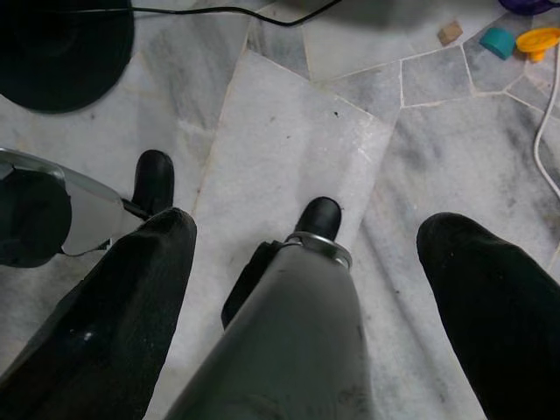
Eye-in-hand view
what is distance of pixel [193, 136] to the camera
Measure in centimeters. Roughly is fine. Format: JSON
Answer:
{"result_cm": 62}
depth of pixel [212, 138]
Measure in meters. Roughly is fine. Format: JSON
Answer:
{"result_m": 0.62}
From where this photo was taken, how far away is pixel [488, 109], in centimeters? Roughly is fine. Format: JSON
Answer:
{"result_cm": 58}
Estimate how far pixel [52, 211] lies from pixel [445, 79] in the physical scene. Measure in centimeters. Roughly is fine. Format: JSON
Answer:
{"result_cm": 59}
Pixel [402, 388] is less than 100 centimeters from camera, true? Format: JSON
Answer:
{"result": true}
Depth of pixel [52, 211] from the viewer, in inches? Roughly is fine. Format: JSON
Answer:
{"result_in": 13}
